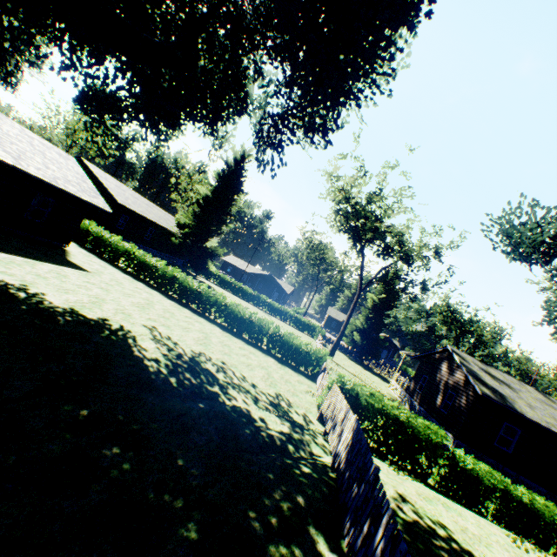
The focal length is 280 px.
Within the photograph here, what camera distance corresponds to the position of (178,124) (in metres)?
17.1

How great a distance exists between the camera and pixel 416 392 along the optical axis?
2564cm

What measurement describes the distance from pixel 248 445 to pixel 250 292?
39.5 metres

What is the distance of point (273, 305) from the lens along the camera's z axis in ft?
149

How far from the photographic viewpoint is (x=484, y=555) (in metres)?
6.01

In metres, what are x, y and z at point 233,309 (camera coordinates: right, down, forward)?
(-3.27, 2.26, 20.34)

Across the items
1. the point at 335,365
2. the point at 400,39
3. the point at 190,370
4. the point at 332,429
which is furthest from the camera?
the point at 335,365

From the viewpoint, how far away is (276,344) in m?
19.8

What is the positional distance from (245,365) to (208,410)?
21.9 feet

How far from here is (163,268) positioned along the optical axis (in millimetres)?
21250

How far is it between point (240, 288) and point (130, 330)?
1388 inches

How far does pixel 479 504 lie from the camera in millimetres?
10617

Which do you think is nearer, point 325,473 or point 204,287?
point 325,473

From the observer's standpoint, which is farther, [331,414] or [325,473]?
[331,414]

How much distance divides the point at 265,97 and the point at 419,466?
2113cm

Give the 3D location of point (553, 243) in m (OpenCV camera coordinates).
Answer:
(14.11, -1.81, 14.27)

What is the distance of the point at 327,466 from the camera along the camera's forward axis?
711 cm

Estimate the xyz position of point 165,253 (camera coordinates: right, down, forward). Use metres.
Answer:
(-16.55, -3.64, 40.91)

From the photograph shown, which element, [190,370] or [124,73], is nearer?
[190,370]

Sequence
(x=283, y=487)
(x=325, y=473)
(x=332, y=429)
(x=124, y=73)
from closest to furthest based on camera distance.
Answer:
(x=283, y=487)
(x=325, y=473)
(x=332, y=429)
(x=124, y=73)

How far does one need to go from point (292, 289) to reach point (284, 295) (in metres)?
4.21

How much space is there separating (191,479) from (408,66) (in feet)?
59.1

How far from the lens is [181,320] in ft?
53.3
